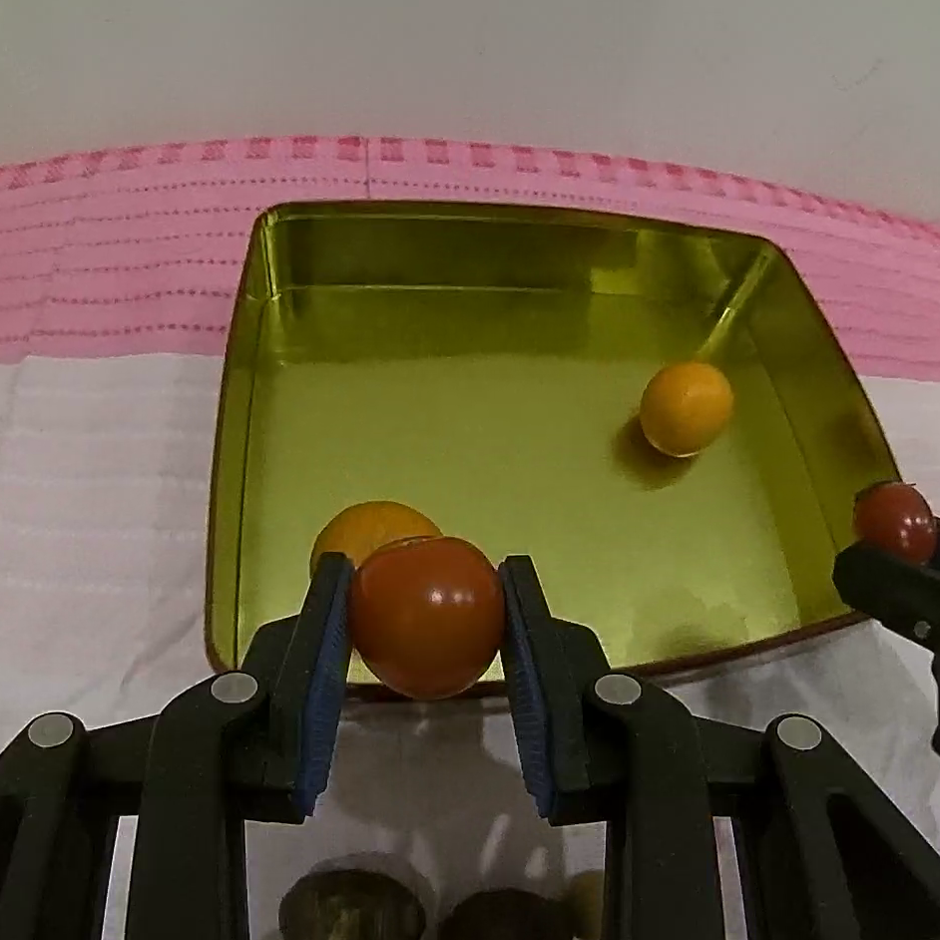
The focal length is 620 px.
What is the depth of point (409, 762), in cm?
16.6
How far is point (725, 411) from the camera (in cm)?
22.3
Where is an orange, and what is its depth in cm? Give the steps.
Location: (365, 530)
Edge pixels: (311, 551), (419, 512)
Apparent size = sqrt((419 - 311)^2 + (551 - 512)^2) = 115 px
Physical size: about 3.4 cm
Depth = focal length * physical size / apparent size = 620 * 3.4 / 115 = 18.3 cm
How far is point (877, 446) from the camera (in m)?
0.195
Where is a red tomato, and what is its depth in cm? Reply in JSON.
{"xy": [427, 617], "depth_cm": 10.1}
